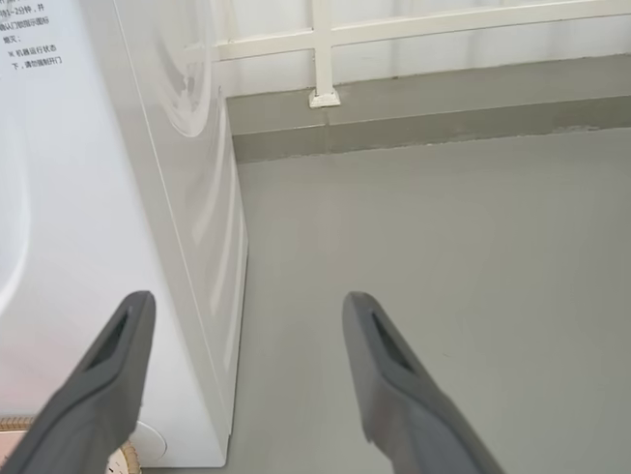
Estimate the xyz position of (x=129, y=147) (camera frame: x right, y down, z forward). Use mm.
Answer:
(-120, -58, 291)

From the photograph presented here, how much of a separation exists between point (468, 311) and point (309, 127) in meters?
0.555

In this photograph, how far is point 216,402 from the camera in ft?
1.640

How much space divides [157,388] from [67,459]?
0.398 meters

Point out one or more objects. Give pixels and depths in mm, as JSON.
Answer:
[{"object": "white railing", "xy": [489, 15], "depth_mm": 1131}]

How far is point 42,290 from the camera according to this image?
342mm

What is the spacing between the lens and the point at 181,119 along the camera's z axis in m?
0.420

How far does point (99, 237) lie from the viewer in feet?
1.044

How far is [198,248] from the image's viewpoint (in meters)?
0.463

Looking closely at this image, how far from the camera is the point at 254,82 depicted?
3.928ft

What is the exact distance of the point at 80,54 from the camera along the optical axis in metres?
0.245

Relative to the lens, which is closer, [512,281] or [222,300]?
[222,300]

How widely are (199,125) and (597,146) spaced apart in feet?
2.896

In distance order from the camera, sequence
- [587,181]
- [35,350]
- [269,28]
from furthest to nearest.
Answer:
[269,28], [587,181], [35,350]

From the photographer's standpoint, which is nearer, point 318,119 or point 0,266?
point 0,266

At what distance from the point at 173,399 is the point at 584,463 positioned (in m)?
0.428

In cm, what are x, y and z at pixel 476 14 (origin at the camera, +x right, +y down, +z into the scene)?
(35.9, -50.2, 112.7)

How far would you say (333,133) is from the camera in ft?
3.596
